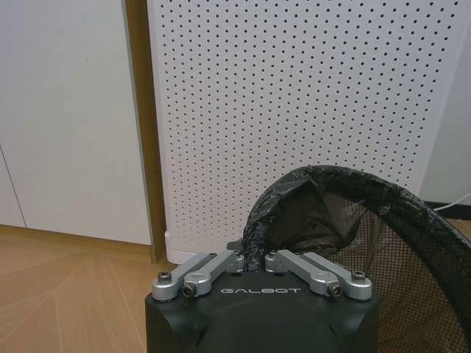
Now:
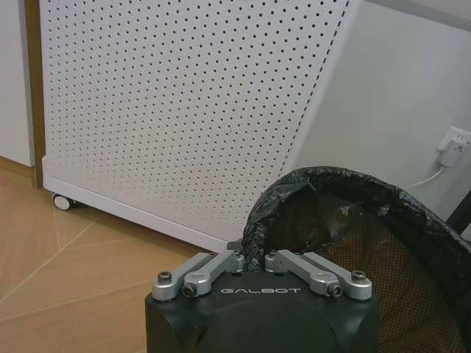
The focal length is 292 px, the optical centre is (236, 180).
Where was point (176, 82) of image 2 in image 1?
[297, 136]
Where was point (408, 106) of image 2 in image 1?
out of view
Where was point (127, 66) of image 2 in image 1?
[246, 133]
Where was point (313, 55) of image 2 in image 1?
[434, 77]
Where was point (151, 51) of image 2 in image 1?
[269, 114]
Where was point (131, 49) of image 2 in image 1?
[249, 117]
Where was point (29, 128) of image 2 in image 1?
[148, 210]
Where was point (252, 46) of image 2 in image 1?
[368, 85]
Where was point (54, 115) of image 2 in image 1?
[176, 193]
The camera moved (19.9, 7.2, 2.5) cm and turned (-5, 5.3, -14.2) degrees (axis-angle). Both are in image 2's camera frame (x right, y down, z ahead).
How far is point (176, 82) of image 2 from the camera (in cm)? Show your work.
In image 1: (297, 136)
Lens distortion: small
With the camera's turn undone = (297, 136) rotated by (5, -5.3, 14.2) degrees = (282, 124)
Shift in x = 282 - 176 = 106 px
Pixels from centre = 282 - 236 = 46 px
Depth = (focal length * move right - pixels from centre * move ahead) / shift = (292 * 19.9 - 46 * 2.5) / 106 = (5810.8 - 115) / 106 = 5695.8 / 106 = 53.7 cm
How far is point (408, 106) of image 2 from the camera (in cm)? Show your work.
In image 1: out of view, so can't triangulate
Depth by eye ~ 94.1 cm
